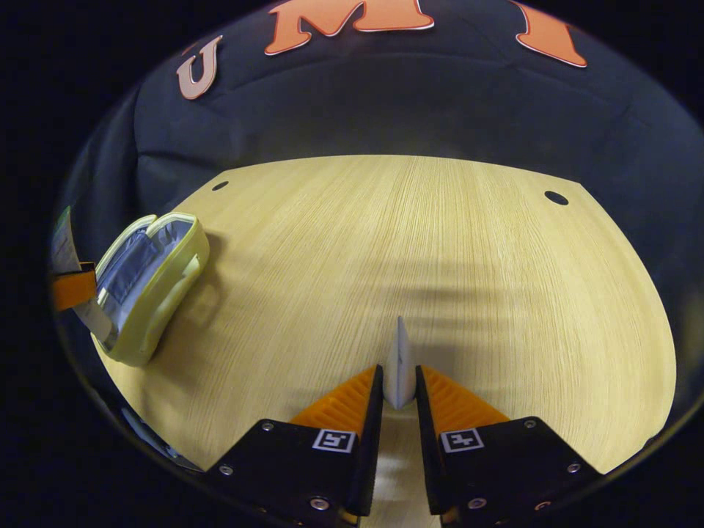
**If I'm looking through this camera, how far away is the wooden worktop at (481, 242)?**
Maybe 28.0 cm.

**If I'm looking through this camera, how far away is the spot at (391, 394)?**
Maybe 10.8 cm.

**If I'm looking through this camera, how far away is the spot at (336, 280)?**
Maybe 27.7 cm.

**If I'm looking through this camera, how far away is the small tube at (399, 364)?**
Maybe 12.2 cm.

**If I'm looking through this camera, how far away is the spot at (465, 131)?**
Maybe 39.0 cm.

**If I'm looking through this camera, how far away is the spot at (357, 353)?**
Maybe 20.8 cm.

